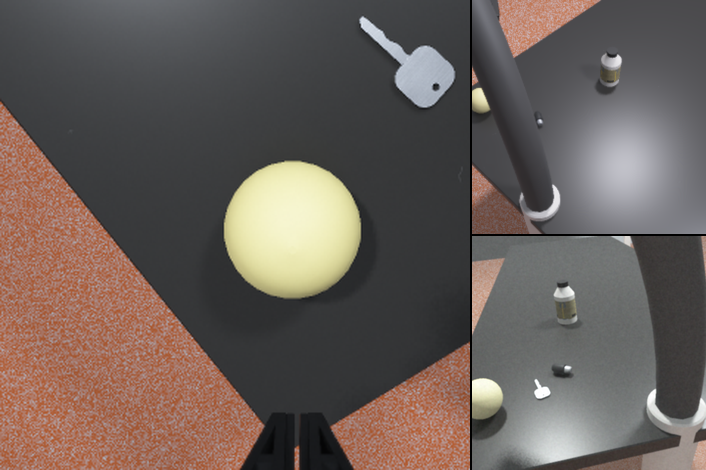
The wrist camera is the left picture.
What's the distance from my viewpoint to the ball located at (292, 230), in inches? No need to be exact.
9 inches
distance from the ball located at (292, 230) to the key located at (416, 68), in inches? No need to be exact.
4 inches
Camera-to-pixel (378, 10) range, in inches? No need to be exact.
11 inches
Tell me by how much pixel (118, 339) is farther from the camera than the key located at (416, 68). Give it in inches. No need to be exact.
30 inches
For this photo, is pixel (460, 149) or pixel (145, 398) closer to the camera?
pixel (460, 149)
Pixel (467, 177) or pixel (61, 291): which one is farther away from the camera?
pixel (61, 291)
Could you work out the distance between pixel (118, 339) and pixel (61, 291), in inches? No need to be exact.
5 inches
